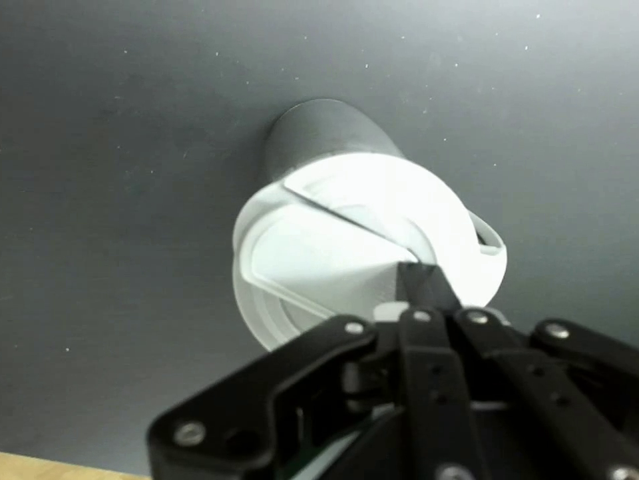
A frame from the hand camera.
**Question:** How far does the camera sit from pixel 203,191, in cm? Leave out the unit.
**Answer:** 40.1

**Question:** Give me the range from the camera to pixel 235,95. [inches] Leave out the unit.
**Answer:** 14.8

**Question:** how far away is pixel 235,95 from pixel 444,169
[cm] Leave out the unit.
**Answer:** 17.9

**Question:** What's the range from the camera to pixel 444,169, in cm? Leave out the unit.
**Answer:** 40.7

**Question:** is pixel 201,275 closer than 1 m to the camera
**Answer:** Yes

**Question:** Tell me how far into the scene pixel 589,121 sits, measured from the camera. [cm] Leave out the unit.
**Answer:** 40.1

